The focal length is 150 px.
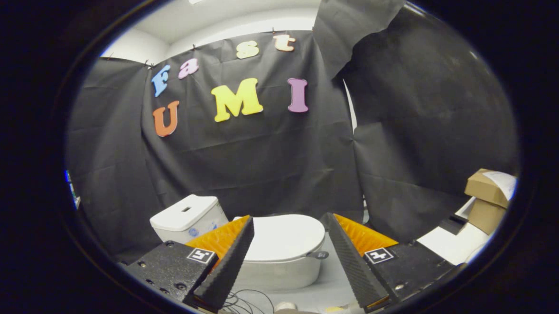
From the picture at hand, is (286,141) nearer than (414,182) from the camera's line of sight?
No

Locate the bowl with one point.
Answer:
(280,273)

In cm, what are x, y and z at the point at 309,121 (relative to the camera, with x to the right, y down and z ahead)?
(23.1, -31.4, 114.8)

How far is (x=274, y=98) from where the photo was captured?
1110 mm

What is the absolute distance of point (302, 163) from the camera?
48.00 inches

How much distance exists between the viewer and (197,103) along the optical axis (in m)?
1.090

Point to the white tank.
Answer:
[189, 217]

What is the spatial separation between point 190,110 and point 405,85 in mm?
1488

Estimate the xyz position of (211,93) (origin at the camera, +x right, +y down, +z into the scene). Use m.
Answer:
(-0.578, -0.605, 1.079)

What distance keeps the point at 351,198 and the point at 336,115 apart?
75.5 cm

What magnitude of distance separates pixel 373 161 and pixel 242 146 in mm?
948

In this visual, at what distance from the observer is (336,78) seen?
907 millimetres

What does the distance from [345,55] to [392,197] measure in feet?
3.311

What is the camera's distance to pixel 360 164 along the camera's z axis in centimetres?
93.0

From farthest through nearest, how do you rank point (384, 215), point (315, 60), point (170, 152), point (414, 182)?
1. point (170, 152)
2. point (315, 60)
3. point (384, 215)
4. point (414, 182)

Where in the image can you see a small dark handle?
[320, 255]

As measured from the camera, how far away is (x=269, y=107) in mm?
1121

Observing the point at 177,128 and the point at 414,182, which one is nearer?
the point at 414,182

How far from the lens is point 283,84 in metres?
1.089

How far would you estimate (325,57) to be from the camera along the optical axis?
851 mm
